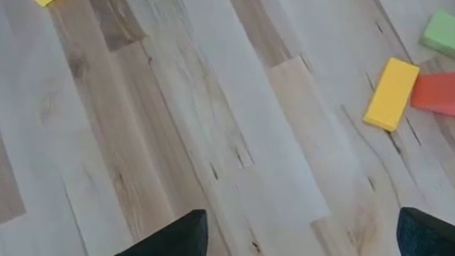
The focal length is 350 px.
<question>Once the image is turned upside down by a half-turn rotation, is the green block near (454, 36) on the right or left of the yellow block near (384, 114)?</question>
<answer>left</answer>
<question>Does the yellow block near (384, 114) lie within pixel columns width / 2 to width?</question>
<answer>yes</answer>
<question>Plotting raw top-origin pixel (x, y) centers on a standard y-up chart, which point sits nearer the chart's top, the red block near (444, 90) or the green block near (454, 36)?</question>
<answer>the red block</answer>
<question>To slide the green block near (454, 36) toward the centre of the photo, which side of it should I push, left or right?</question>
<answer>right</answer>
